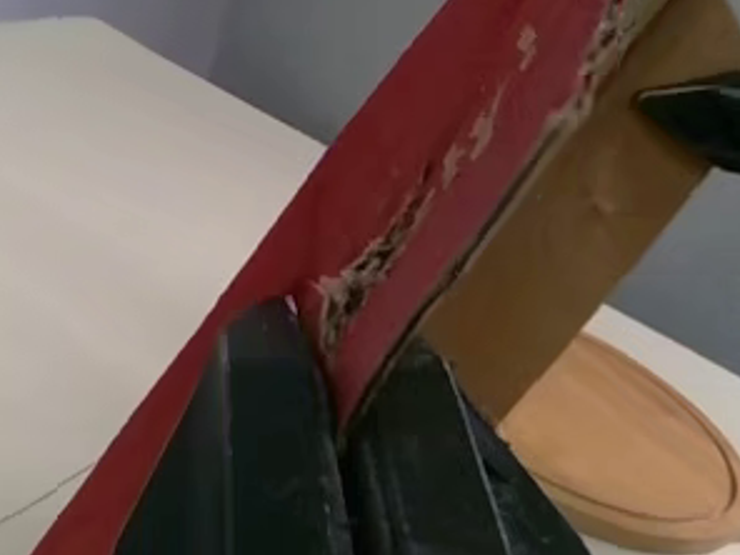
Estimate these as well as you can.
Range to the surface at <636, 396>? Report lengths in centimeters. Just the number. 56.9
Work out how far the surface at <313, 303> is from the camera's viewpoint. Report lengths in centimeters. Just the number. 8.3
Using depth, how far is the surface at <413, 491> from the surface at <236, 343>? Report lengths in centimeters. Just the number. 1.8
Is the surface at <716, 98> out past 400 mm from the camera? no
